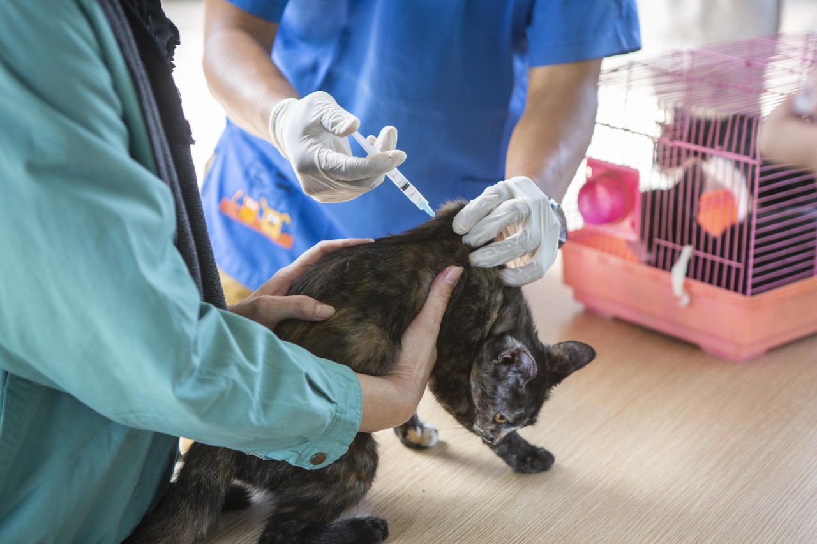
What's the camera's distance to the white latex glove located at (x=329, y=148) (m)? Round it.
1.09
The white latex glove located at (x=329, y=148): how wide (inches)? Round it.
3
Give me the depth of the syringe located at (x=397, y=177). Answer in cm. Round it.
109
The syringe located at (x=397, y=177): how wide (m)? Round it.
0.01
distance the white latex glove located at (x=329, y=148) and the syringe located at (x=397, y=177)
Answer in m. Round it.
0.07
